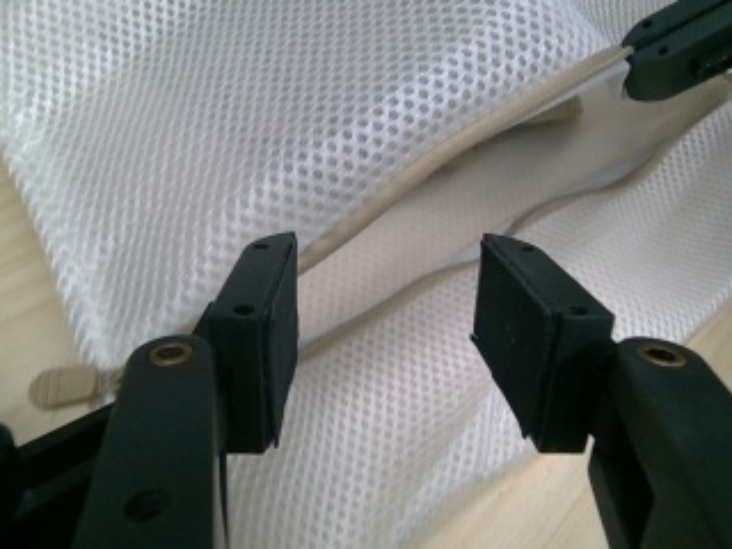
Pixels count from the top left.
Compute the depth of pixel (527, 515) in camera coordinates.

6.6 in

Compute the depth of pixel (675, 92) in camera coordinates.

7.0 in

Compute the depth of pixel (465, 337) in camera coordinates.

7.4 in

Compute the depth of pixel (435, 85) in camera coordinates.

5.7 in

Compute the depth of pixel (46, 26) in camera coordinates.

7.3 in

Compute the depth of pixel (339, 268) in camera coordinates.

7.1 in

